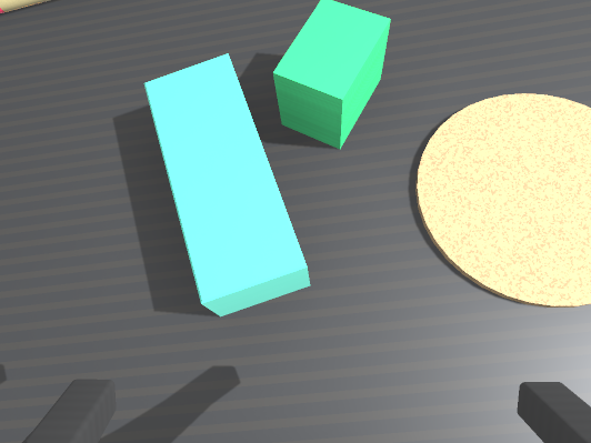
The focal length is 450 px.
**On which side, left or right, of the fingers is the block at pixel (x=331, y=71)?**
right

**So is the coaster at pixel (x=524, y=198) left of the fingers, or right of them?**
right

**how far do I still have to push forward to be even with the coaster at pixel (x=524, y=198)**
about 11 centimeters

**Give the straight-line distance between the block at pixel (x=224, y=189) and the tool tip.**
about 11 centimeters

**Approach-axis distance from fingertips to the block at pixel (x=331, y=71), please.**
about 11 centimeters

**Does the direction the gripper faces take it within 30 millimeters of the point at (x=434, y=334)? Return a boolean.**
false

